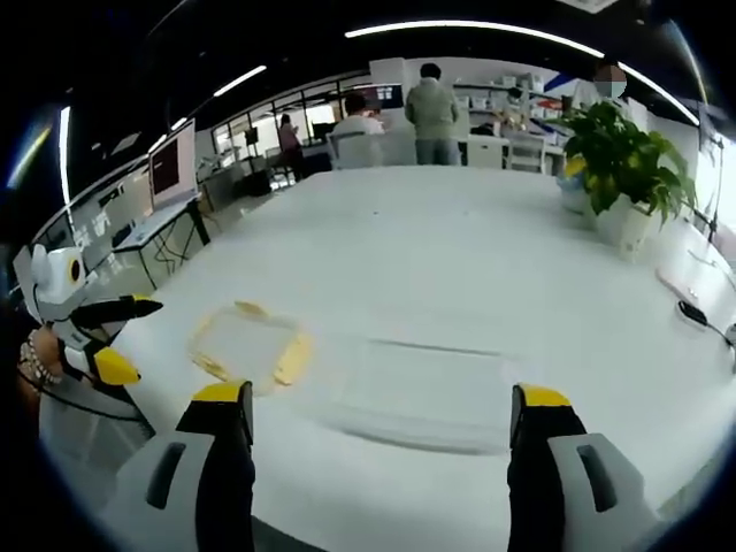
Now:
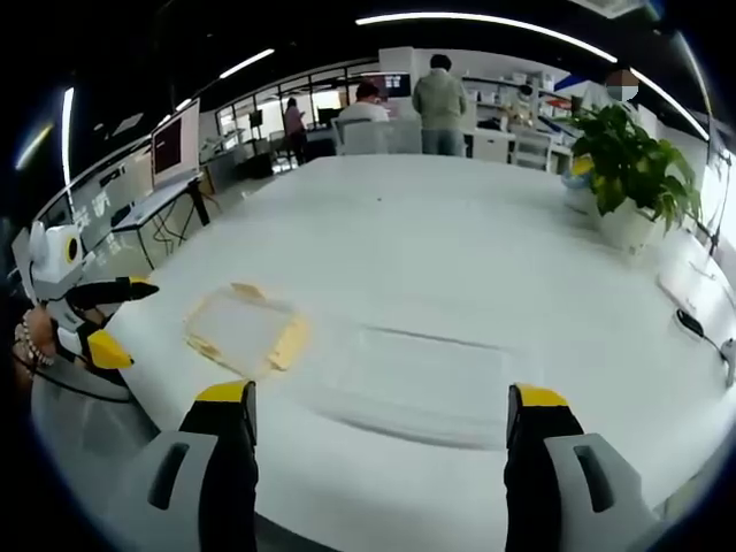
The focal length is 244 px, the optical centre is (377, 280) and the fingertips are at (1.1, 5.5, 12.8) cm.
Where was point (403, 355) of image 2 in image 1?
[405, 367]
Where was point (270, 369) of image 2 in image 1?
[274, 384]
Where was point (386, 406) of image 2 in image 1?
[391, 417]
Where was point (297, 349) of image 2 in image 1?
[301, 364]
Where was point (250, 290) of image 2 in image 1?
[253, 308]
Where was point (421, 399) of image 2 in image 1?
[424, 409]
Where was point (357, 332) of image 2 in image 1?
[360, 346]
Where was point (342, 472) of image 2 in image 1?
[348, 481]
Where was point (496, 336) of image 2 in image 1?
[495, 342]
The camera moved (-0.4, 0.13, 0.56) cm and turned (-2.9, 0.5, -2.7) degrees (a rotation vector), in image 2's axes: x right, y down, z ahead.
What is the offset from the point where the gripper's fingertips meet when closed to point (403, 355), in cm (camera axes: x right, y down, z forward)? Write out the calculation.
In image 1: (405, 367)
Lens distortion: small
Corrected for the turn = (405, 367) rotated by (2.9, -0.5, 2.7) degrees = (399, 354)
Disparity in x = 399 - 403 = -4 px, too small to triangulate
Depth ~ 23.7 cm
Right of the camera ~ 2.5 cm
Down from the camera ~ 7.6 cm
From the fingertips = (right, down, depth) - fingertips = (2.5, 7.6, 23.7) - (1.1, 5.5, 12.8) = (1.4, 2.1, 10.9) cm
Would closing now pinch that exact spot? no
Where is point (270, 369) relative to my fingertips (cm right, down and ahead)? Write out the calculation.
In image 1: (274, 384)
Lens distortion: too large to triangulate
Depth ~ 23.0 cm
Right of the camera ~ -11.4 cm
Down from the camera ~ 9.5 cm
From the fingertips = (right, down, depth) - fingertips = (-11.4, 9.5, 23.0) - (1.1, 5.5, 12.8) = (-12.5, 4.0, 10.2) cm
Would closing now pinch that exact spot? no
